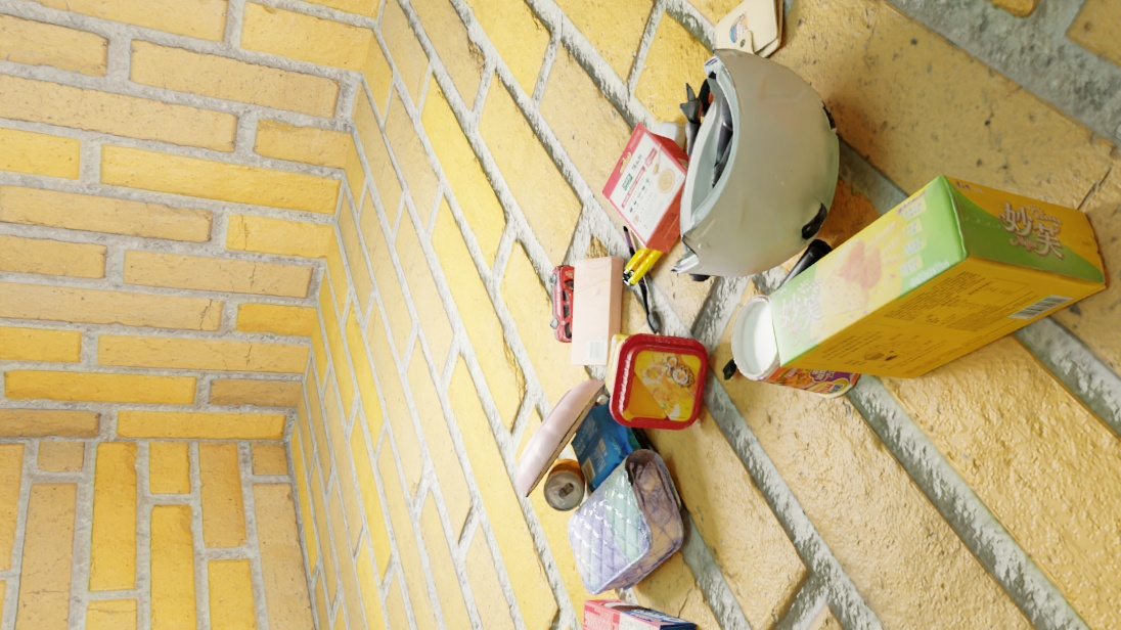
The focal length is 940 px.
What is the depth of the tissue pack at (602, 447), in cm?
129.2
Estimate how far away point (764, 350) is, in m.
0.885
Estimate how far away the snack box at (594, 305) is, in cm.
137.1
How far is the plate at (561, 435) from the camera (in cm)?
129.0
